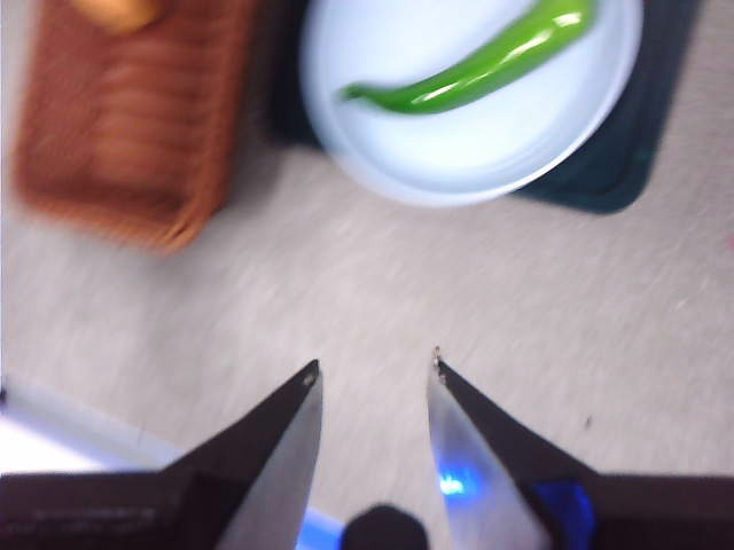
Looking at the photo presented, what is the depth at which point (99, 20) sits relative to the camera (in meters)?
0.421

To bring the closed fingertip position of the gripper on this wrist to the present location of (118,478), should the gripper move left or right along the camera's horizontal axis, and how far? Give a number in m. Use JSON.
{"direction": "left", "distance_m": 0.028}

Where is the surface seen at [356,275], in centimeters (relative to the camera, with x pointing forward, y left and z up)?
(36.8, 1.4, -0.2)

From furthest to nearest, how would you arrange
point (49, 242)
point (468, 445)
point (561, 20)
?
point (49, 242), point (561, 20), point (468, 445)

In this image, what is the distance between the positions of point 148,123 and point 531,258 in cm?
31.9

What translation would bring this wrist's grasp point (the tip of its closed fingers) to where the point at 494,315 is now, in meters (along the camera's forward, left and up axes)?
(0.199, -0.077, -0.001)

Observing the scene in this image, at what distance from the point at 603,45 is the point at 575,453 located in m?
0.240

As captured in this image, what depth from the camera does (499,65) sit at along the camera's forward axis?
30.2cm

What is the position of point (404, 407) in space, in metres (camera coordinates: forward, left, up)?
(0.353, -0.019, -0.092)

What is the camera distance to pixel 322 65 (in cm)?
35.2

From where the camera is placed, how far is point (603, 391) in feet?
1.016

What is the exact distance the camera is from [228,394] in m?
0.402

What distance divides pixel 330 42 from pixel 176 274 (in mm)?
217

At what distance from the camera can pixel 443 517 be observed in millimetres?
341

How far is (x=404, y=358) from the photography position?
353 millimetres

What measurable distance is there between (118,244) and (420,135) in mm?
276

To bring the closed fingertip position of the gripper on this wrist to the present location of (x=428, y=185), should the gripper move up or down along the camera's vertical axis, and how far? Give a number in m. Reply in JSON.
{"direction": "up", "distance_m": 0.083}

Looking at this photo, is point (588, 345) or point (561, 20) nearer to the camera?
point (561, 20)

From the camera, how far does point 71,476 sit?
0.058 metres

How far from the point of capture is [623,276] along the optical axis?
308 mm

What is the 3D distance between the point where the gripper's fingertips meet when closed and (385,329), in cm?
22.5

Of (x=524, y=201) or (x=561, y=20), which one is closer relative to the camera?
(x=561, y=20)

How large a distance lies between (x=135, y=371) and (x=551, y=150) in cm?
36.5

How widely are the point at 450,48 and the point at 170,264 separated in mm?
272

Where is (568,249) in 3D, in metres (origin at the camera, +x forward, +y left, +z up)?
(0.319, -0.118, 0.015)

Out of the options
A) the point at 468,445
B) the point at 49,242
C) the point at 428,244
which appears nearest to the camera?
the point at 468,445

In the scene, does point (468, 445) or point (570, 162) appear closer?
point (468, 445)
